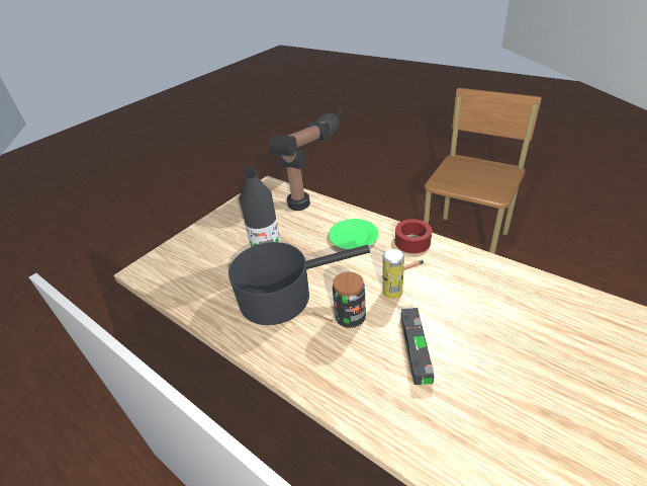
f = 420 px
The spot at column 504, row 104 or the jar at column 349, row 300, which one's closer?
The jar at column 349, row 300
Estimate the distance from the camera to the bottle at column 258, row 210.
About 1114 mm
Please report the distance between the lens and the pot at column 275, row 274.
About 1226 mm
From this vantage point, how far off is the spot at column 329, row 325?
About 1068 mm
